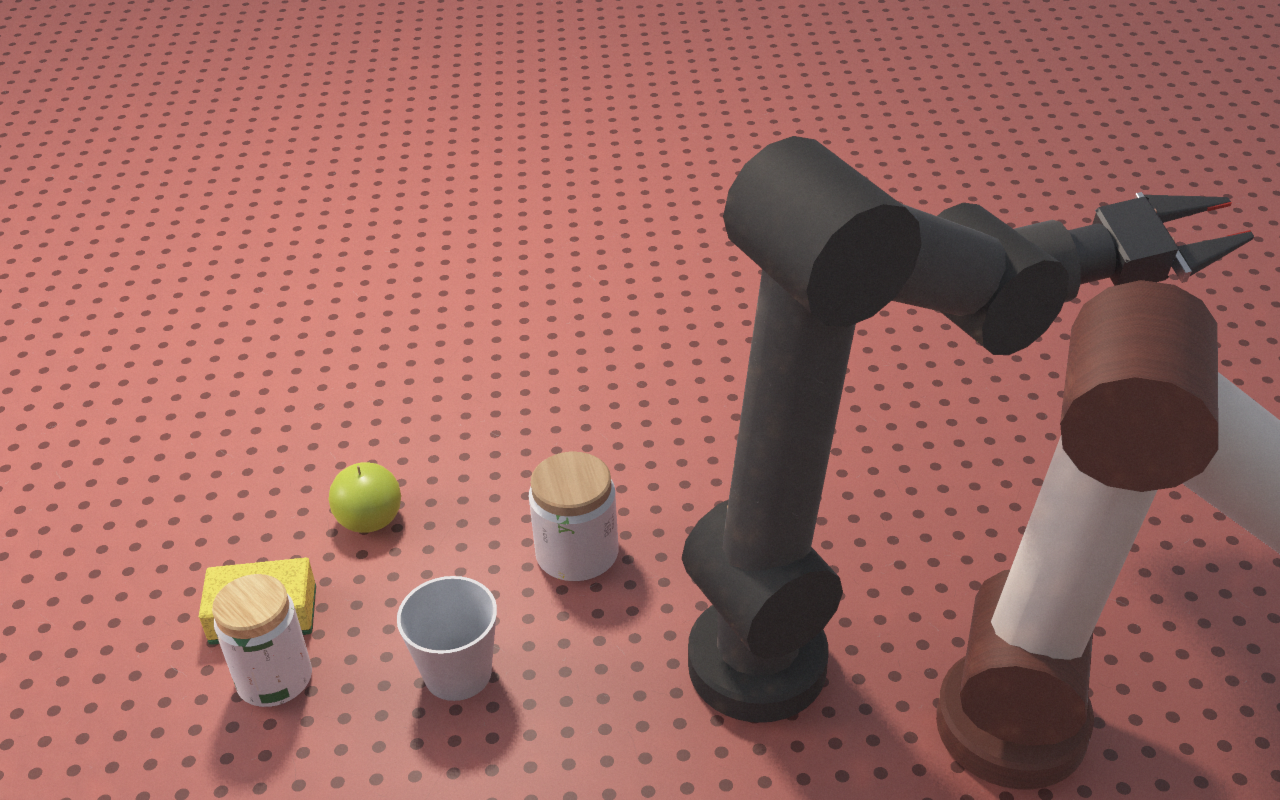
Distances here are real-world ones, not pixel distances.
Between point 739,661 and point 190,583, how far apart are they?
54.6 cm

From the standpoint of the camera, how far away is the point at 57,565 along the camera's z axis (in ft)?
4.508

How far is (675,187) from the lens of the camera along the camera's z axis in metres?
1.858

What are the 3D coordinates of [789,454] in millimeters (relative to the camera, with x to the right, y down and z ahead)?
(112, 41, 1043)

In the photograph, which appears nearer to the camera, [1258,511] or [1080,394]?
[1080,394]

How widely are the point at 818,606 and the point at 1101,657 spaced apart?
29.4 centimetres

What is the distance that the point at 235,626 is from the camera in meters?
1.167

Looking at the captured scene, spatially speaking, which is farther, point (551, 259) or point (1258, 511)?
point (551, 259)

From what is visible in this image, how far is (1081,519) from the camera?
3.198ft

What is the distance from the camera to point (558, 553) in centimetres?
130.9

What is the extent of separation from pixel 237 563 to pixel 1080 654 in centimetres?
79.3

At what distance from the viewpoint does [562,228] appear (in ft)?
5.883

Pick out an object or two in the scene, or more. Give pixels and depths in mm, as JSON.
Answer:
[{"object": "cup", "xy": [449, 627], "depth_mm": 1264}]

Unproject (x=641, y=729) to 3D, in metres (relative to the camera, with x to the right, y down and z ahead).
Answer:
(0.001, 0.286, 1.208)

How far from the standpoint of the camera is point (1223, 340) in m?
1.583

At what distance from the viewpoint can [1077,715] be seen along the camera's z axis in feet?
3.552

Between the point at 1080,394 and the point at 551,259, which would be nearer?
the point at 1080,394

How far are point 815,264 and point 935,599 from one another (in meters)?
0.515
